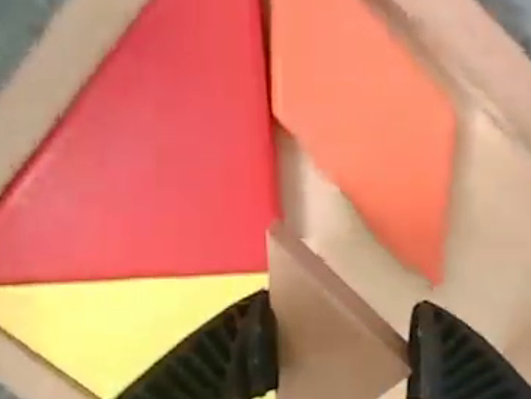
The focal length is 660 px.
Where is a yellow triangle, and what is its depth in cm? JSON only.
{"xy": [120, 323], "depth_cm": 14.6}
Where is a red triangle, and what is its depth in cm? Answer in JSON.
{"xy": [150, 158], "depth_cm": 13.5}
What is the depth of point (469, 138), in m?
0.139
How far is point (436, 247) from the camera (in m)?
0.143
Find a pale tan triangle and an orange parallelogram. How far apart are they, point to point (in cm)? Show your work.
Pale tan triangle: at (311, 376), depth ≈ 11.9 cm
Orange parallelogram: at (362, 105), depth ≈ 13.5 cm
Difference in the image plane ≈ 5.2 cm
Depth difference = 13.5 - 11.9 = 1.6 cm
Distance = √(difference in the image plane² + depth difference²) = √(5.2² + 1.6²) = 5.4 cm
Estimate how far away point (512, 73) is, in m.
0.132
